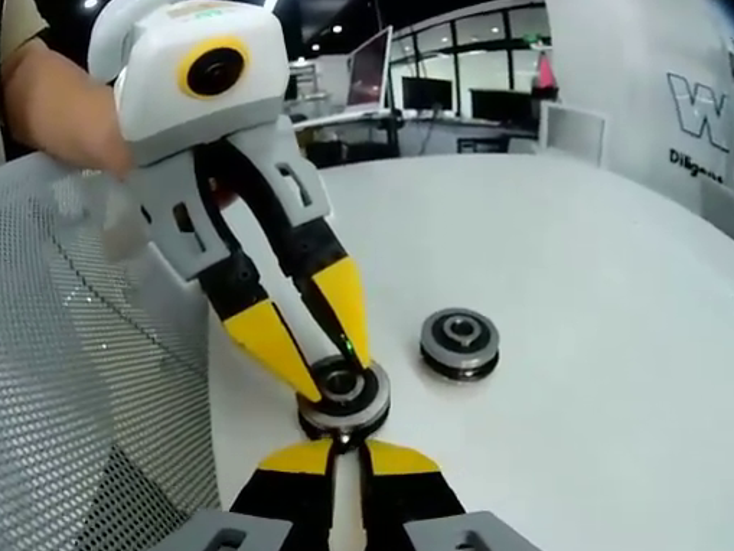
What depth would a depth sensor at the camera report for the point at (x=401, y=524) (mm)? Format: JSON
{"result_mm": 51}
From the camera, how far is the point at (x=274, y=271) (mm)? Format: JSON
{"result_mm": 250}
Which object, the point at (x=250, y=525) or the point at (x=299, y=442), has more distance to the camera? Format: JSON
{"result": "point at (x=299, y=442)"}
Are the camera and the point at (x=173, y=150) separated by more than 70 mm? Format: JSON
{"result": true}
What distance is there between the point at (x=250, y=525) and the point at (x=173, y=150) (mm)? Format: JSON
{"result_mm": 123}
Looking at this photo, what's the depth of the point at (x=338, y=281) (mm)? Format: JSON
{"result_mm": 127}
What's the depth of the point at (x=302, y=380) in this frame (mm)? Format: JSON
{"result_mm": 113}
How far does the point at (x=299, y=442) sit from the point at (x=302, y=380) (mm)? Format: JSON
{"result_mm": 35}
